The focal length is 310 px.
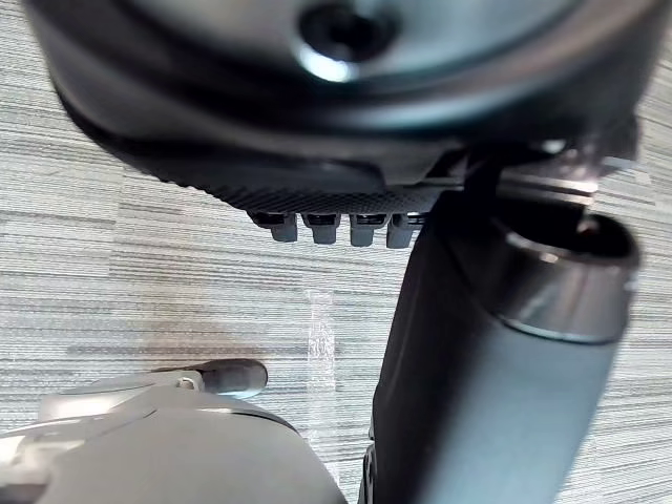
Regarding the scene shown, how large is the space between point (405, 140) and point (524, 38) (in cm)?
1.9

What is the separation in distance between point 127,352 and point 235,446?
45.0cm

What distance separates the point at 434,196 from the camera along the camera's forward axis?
6.5cm

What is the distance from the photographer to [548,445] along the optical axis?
0.134 feet

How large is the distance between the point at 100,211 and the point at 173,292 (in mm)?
170

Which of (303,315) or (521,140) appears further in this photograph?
(303,315)

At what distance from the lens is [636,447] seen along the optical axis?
77.2 cm

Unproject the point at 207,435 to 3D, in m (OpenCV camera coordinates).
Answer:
(-0.067, 0.079, 0.148)

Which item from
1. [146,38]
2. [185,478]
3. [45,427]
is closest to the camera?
[146,38]

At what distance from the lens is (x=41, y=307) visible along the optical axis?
0.461 meters

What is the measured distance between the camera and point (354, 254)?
1.985ft

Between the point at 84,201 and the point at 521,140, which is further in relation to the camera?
the point at 84,201

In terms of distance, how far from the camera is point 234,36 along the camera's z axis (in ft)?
0.136

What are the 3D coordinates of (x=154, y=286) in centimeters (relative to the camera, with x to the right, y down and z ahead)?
(-31.2, 2.8, 50.2)

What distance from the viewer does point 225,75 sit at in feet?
0.148

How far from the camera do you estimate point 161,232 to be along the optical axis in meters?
0.513

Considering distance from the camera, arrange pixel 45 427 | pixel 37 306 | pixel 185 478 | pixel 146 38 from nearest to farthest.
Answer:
pixel 146 38 < pixel 185 478 < pixel 45 427 < pixel 37 306

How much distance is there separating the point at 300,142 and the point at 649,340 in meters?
1.163

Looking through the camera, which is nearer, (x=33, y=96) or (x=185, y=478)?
(x=185, y=478)

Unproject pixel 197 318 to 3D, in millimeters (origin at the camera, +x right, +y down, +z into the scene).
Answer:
(-248, 82, 512)

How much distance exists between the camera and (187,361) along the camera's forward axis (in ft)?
1.645

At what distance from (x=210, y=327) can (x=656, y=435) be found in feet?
3.730

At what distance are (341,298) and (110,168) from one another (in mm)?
440
